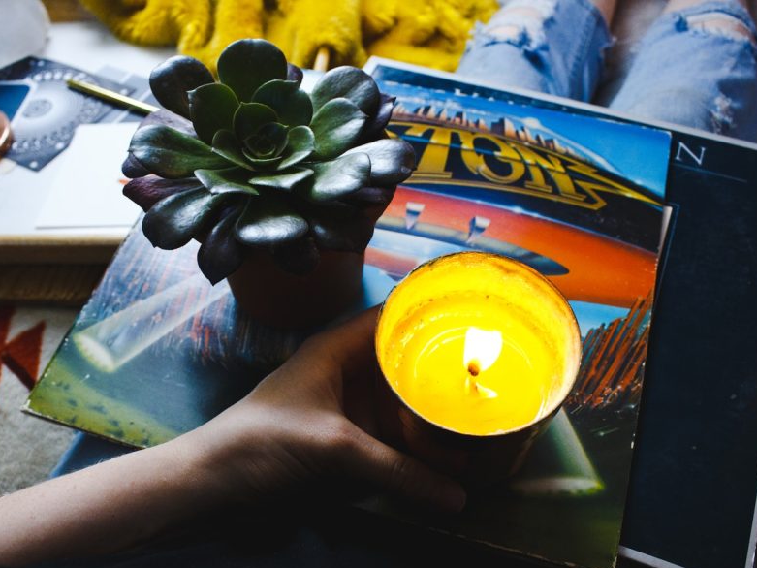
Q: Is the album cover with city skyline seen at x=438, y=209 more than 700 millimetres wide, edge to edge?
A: no
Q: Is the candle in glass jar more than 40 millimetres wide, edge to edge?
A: yes
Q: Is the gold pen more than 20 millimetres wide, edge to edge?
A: no
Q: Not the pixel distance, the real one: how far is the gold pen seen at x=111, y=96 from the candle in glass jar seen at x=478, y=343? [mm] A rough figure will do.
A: 391 millimetres
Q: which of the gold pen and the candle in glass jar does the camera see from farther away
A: the gold pen
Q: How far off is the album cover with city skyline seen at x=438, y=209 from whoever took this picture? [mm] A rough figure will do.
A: 410 millimetres
